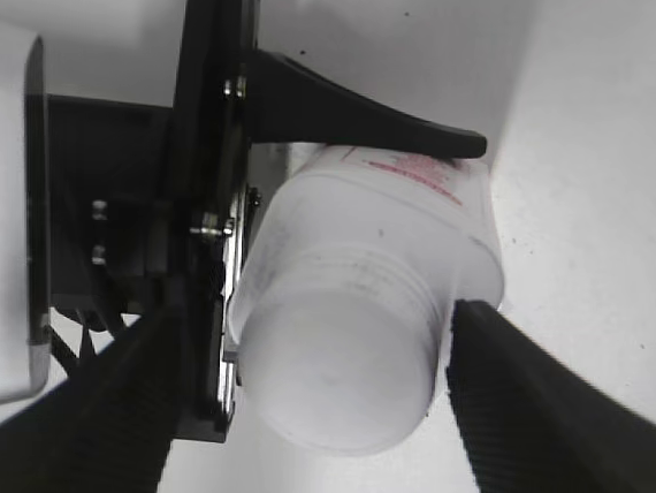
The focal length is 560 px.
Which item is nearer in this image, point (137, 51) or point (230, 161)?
point (230, 161)

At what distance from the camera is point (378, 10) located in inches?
7.80

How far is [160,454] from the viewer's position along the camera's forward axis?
108 mm

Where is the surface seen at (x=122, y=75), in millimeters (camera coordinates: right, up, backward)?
(-84, 70, -229)

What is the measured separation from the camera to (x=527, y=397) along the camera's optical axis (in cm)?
8.4

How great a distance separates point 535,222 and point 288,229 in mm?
122

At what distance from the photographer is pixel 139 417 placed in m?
0.097

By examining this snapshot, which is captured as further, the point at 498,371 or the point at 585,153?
the point at 585,153

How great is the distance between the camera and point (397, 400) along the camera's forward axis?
0.105m

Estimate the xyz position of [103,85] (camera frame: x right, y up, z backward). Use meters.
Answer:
(-0.094, 0.067, -0.233)

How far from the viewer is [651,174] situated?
19.7cm

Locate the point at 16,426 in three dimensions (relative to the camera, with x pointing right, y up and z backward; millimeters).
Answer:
(-42, -24, -76)

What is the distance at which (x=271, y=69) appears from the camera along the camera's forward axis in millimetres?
148

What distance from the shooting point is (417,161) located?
14.9 centimetres

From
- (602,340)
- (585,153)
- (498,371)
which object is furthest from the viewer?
(602,340)

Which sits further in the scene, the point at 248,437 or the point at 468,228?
the point at 248,437

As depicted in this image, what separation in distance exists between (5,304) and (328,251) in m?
0.059

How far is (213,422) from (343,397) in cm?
10.3

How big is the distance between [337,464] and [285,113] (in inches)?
7.54

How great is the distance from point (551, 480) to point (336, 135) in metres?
0.103

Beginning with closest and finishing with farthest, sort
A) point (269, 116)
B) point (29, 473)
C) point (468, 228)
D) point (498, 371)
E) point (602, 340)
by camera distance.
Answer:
point (29, 473)
point (498, 371)
point (468, 228)
point (269, 116)
point (602, 340)

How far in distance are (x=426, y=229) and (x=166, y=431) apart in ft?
0.218

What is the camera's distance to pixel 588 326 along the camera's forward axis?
22.2 centimetres
